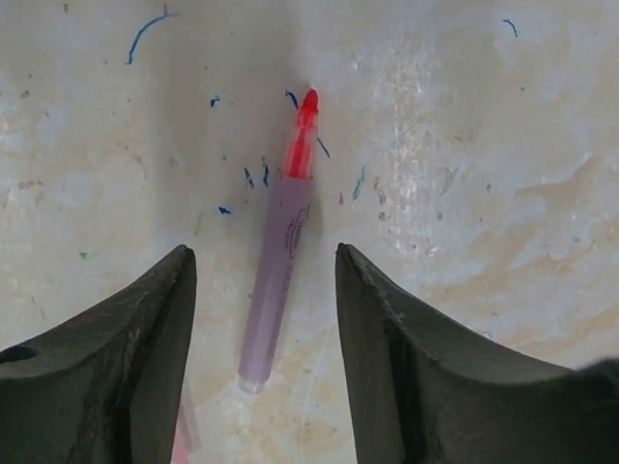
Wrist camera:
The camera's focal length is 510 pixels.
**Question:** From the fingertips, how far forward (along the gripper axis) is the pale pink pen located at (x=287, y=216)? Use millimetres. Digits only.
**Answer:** 13

